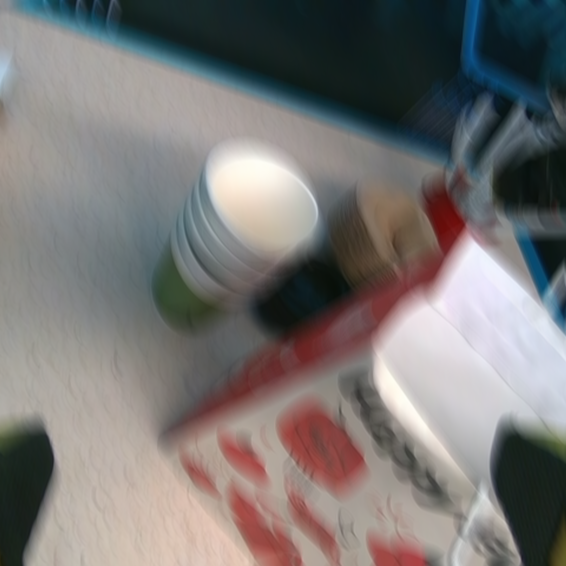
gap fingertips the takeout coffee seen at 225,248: 22cm.
